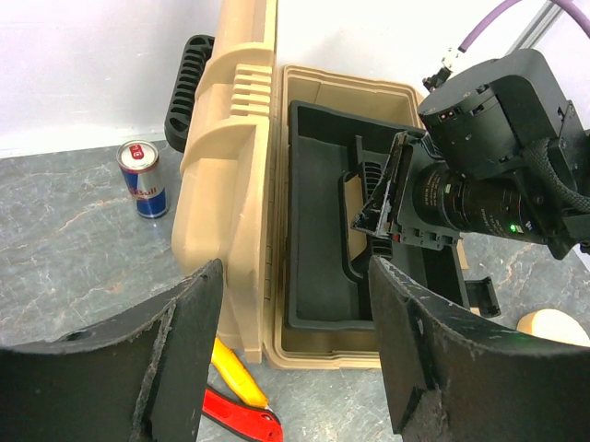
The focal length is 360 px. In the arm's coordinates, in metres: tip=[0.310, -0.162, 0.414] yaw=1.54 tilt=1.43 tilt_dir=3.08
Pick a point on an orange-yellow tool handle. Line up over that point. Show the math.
Orange-yellow tool handle: pixel (234, 373)
Spot straight below the gripper: (260, 348)
Offset right in the picture ≈ -0.011 m
Offset up in the picture ≈ 0.020 m, ignoring height (the point only appears below the landing spot because of the viewpoint)
Picture right, in the arm's axes = (cos(yaw), sin(yaw)) = (cos(1.54), sin(1.54)) = (0.031, 1.000)
Picture up, in the arm's axes = (-sin(yaw), cos(yaw)) = (-1.000, 0.031)
Move = offset right · picture right + offset up · picture up = -0.011 · (0.031, 1.000) + 0.020 · (-1.000, 0.031) = (-0.020, -0.010) m
Goal = tip + move = (0.310, -0.162) + (-0.020, -0.010) = (0.290, -0.172) m
Length of the move = √((-0.020)² + (-0.010)²) = 0.022 m
Lined up before moving (within 0.02 m)? 0.022 ≥ 0.02, so no
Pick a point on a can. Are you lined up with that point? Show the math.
Can: pixel (138, 157)
Spot straight below the gripper: (260, 348)
Offset right in the picture ≈ -0.165 m
Offset up in the picture ≈ 0.264 m
Picture right, in the arm's axes = (cos(yaw), sin(yaw)) = (cos(1.54), sin(1.54)) = (0.031, 1.000)
Picture up, in the arm's axes = (-sin(yaw), cos(yaw)) = (-1.000, 0.031)
Move = offset right · picture right + offset up · picture up = -0.165 · (0.031, 1.000) + 0.264 · (-1.000, 0.031) = (-0.269, -0.157) m
Goal = tip + move = (0.310, -0.162) + (-0.269, -0.157) = (0.041, -0.319) m
Length of the move = √((-0.269)² + (-0.157)²) = 0.311 m
Lined up (within 0.02 m)? 0.311 ≥ 0.02, so no
